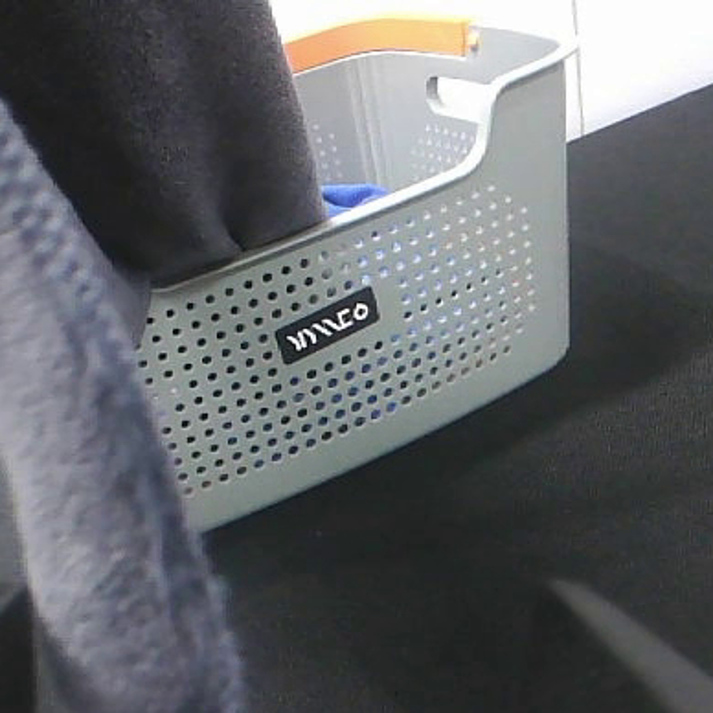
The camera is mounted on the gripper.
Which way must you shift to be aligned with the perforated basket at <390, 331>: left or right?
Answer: right
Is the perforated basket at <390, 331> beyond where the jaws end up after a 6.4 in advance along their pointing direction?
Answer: yes
